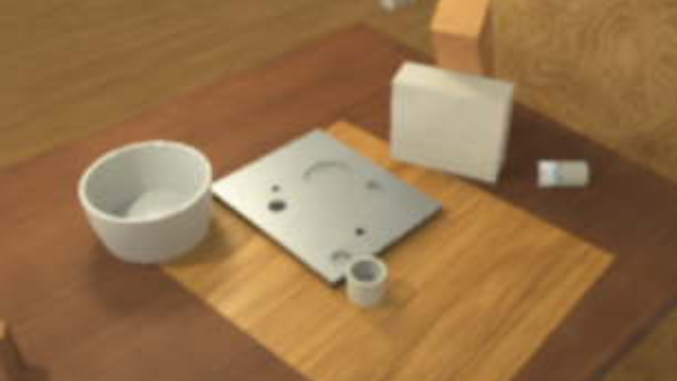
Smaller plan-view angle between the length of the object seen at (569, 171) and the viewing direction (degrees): 88
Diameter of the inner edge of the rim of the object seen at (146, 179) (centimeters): 11.4
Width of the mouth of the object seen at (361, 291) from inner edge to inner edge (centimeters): 2.9
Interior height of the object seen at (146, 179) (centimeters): 5.4
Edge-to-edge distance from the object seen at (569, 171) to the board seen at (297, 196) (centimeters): 11.0
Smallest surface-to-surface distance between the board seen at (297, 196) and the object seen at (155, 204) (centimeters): 1.1
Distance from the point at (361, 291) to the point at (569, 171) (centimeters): 27.4
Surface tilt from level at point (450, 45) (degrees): 58
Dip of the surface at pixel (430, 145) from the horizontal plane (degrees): 90
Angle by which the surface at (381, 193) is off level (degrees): 3
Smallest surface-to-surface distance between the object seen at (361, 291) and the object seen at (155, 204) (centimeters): 14.9
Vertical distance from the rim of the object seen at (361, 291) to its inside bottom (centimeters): 2.1
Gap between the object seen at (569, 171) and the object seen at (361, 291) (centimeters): 21.7
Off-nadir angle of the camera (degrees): 51
